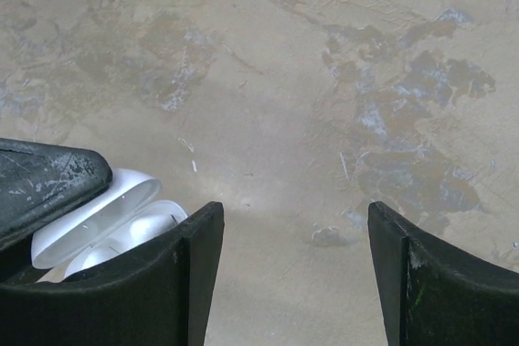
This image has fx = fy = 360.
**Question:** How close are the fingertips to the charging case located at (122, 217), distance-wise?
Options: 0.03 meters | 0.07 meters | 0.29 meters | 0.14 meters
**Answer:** 0.07 meters

